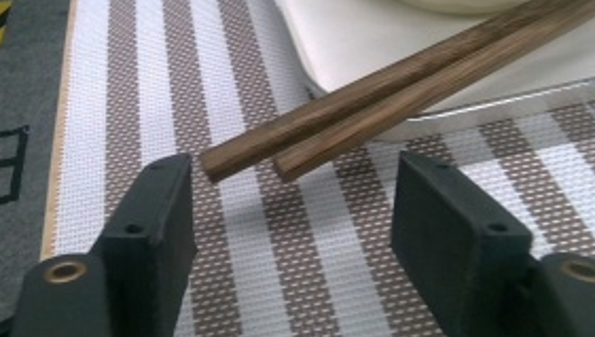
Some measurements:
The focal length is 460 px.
What is the distance between the camera and the chopsticks @ 454,58, in centimetres? Round it. around 13 cm
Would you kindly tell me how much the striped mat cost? I'm sorry, but the photo doesn't show what the striped mat cost, so I can't tell.
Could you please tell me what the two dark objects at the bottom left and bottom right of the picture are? The gripper's fingers
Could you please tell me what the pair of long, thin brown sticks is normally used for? They look like chopsticks, which are normally used for picking up and eating food.
